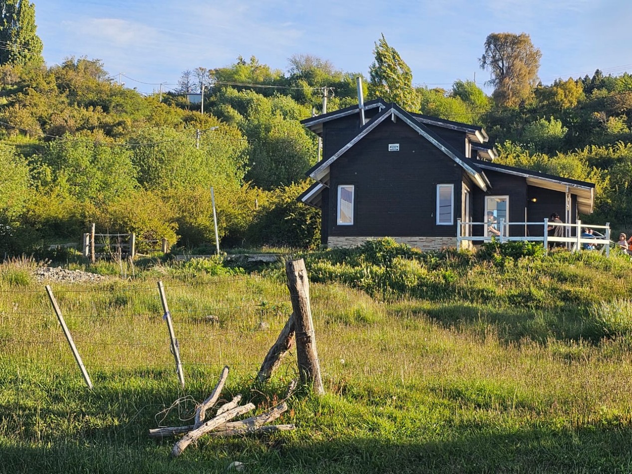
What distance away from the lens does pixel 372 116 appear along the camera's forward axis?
3083 cm

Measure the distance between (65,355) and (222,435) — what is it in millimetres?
4595

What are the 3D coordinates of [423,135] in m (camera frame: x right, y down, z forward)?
(4.16, -3.90, 25.08)

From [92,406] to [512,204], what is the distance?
22.6 m

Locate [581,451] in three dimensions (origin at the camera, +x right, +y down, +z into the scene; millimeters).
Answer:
(2990, 2414, 7312)

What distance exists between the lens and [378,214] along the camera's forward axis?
1025 inches

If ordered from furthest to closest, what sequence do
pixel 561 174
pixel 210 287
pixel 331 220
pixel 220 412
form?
pixel 561 174, pixel 331 220, pixel 210 287, pixel 220 412

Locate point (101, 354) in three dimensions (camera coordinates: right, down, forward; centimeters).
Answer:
(-369, 201, 1116)

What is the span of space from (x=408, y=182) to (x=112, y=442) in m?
19.5

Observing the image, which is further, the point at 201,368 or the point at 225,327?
the point at 225,327

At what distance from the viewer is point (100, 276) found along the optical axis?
2202 cm

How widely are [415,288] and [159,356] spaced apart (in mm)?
10095

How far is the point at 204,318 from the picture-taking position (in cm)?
1442

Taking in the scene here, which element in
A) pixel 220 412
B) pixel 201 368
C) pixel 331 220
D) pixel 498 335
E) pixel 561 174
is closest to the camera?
pixel 220 412

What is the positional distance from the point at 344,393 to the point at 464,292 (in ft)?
33.9

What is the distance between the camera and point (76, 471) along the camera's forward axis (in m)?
6.96

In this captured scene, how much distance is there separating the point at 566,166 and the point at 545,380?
40.6 m

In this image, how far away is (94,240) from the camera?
33.1 m

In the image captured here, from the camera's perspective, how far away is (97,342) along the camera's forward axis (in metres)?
11.9

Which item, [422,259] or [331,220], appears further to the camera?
[331,220]

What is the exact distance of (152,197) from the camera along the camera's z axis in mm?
39031

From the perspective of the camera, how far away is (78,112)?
7688 cm

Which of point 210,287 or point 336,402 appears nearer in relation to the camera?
point 336,402
